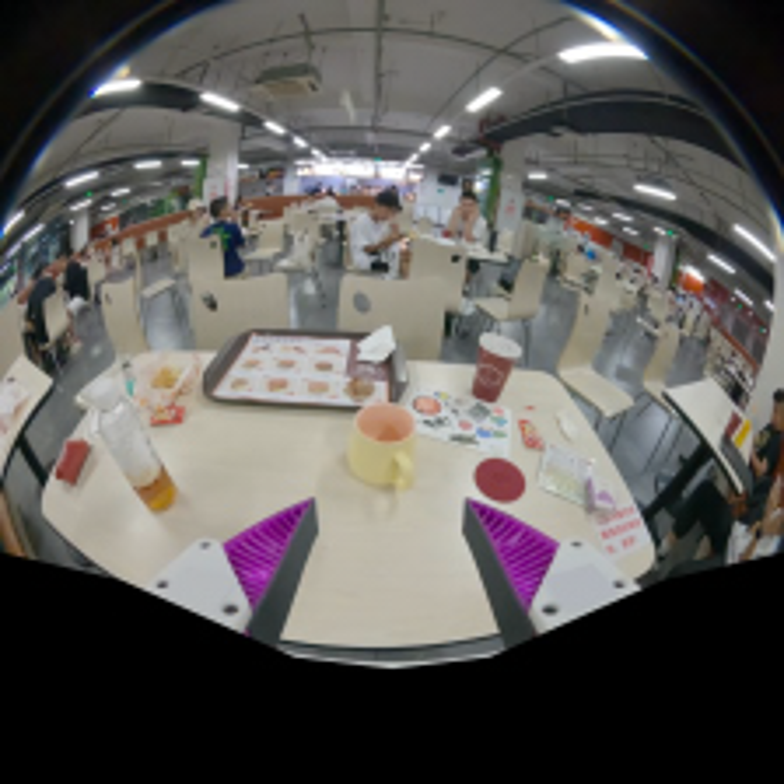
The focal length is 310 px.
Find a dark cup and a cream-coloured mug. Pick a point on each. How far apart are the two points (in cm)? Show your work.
Dark cup: pixel (495, 369), depth ≈ 57.4 cm
Cream-coloured mug: pixel (383, 446), depth ≈ 38.4 cm
Offset in the image plane ≈ 24.0 cm
Depth offset = 57.4 - 38.4 = 19.0 cm
Distance = √(offset in the image plane² + depth offset²) = √(24.0² + 19.0²) = 30.6 cm
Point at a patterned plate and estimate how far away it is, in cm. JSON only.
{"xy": [467, 421], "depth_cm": 56.8}
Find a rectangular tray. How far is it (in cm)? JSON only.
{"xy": [295, 369], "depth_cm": 64.3}
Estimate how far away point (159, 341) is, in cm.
237.7
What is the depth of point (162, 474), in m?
0.322
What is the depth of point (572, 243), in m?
5.152
